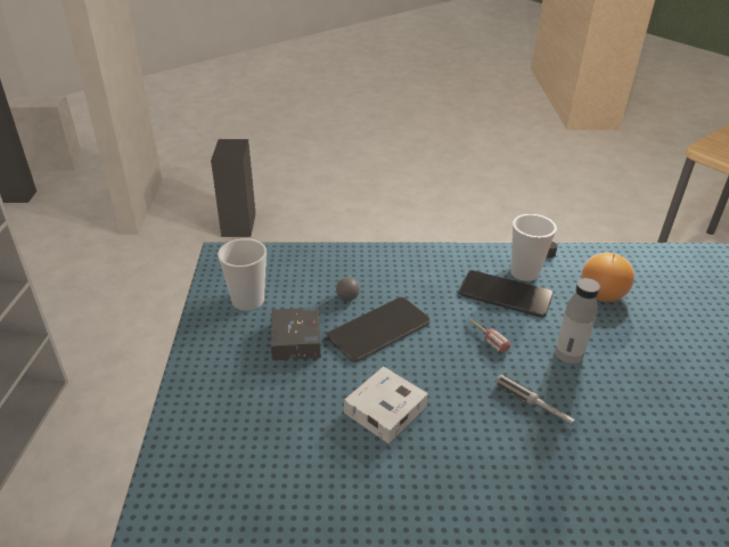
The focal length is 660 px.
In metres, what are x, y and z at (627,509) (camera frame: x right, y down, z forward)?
(0.315, 0.284, 0.808)

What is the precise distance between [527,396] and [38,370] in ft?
4.737

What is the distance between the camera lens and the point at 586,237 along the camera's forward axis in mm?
2463

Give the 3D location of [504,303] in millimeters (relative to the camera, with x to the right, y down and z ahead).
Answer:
(228, 50, 1097)

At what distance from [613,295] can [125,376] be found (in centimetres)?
136.0

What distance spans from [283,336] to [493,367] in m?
0.317

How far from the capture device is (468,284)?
113.6 centimetres

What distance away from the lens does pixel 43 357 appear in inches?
70.11

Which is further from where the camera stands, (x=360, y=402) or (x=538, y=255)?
(x=538, y=255)

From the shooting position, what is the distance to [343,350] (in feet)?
3.292

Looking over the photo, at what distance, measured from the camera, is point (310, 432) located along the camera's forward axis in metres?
0.889

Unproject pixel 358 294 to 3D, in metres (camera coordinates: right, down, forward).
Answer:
(-0.011, 0.035, 1.097)

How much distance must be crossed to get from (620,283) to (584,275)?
0.056m

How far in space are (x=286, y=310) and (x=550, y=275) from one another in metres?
0.471

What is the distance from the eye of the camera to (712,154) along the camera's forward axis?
200.2cm

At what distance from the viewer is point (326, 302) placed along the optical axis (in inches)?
43.46

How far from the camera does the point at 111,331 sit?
201.8 cm

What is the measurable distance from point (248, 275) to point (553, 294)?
1.654 feet

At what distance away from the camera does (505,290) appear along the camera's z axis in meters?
1.125
